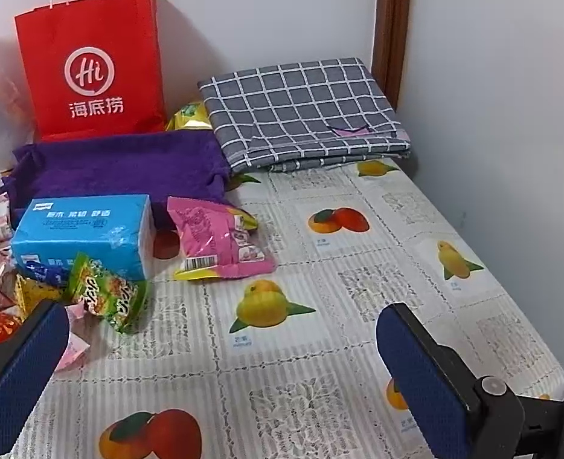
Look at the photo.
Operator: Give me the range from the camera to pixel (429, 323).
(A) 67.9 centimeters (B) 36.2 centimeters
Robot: B
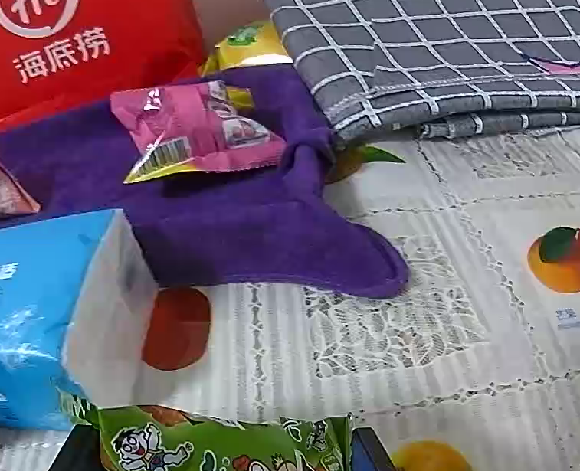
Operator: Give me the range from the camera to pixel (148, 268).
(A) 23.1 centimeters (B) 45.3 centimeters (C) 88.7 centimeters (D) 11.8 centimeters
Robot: A
